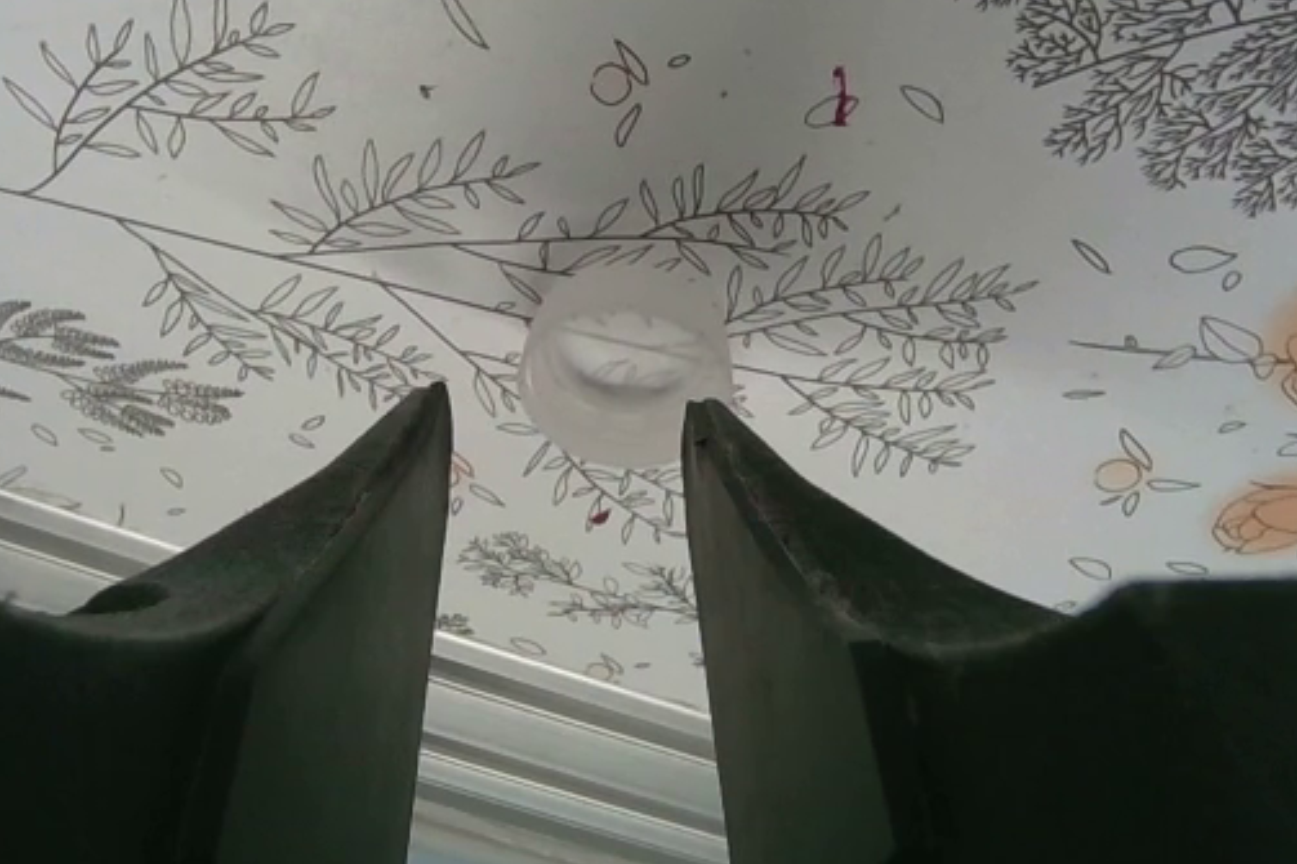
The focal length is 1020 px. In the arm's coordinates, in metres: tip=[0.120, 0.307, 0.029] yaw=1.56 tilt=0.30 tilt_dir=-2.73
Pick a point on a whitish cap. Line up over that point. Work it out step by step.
Whitish cap: at (625, 367)
Where the gripper would land: (582, 340)
Offset right in the image ≈ 0.007 m
Offset up in the image ≈ -0.005 m
Image right, in the arm's axes = (cos(yaw), sin(yaw)) = (cos(1.56), sin(1.56)) = (0.011, 1.000)
Image up, in the arm's axes = (-sin(yaw), cos(yaw)) = (-1.000, 0.011)
Move = offset right · image right + offset up · image up = 0.007 · (0.011, 1.000) + (-0.005) · (-1.000, 0.011) = (0.005, 0.007) m
Goal = tip + move = (0.120, 0.307) + (0.005, 0.007) = (0.125, 0.314) m
Length of the move = √(0.005² + 0.007²) = 0.009 m
Lined up before moving (within 0.02 m)? 0.009 < 0.02, so yes
